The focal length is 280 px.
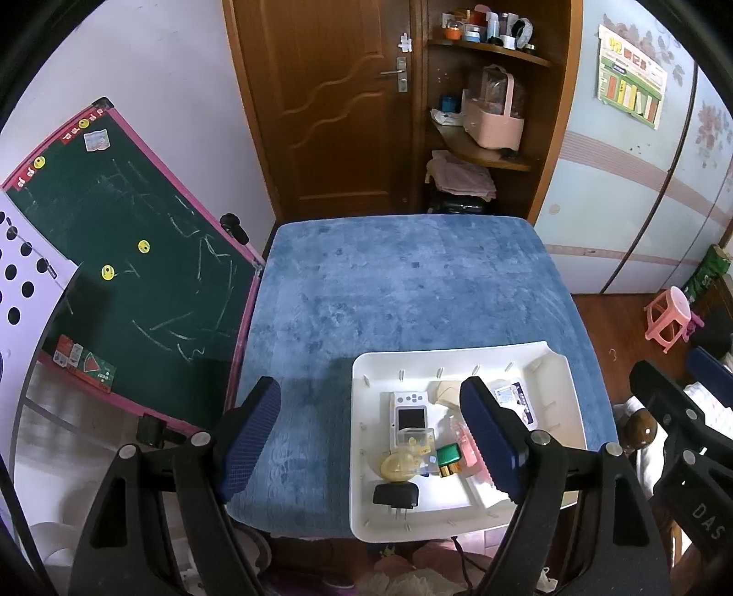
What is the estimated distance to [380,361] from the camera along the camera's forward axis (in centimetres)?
38.2

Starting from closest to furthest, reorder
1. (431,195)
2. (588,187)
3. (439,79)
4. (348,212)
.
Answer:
(588,187) < (439,79) < (431,195) < (348,212)

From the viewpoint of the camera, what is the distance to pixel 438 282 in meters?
0.545

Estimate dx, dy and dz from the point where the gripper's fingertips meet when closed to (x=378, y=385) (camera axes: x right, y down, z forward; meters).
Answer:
(0.017, 0.087, 0.298)

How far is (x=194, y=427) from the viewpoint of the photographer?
45.6 cm

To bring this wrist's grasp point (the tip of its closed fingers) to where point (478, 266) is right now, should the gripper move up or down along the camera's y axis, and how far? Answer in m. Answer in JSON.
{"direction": "up", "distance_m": 0.120}

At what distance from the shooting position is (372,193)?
156.7 cm

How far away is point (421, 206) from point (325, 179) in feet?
1.955

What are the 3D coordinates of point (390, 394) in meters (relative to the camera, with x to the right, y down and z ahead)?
(0.034, 0.133, 0.418)

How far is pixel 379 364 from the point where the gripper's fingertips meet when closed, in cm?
26.3

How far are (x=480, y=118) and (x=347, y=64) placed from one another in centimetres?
69.1

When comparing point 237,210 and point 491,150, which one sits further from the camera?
point 237,210

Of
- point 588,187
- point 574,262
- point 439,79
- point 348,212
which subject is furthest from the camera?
point 348,212

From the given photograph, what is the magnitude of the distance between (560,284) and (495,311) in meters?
0.198

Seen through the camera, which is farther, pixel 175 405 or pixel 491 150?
pixel 491 150

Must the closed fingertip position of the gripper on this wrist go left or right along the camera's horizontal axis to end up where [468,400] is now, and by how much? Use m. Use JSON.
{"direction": "right", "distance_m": 0.042}

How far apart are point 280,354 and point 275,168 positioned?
1345 mm

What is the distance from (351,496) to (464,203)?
1.208m

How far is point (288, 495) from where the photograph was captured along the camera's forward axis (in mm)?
331

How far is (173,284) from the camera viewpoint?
1.621 ft

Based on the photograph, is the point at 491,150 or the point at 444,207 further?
the point at 444,207

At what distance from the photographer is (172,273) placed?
49.5 cm

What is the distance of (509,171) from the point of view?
0.964 m

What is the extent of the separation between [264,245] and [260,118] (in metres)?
0.743

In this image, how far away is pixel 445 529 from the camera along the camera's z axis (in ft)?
0.855

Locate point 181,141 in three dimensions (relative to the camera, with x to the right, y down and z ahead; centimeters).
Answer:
(-65.2, -57.8, 69.8)

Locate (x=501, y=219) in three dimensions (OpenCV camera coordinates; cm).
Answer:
(35.1, -22.8, 65.5)
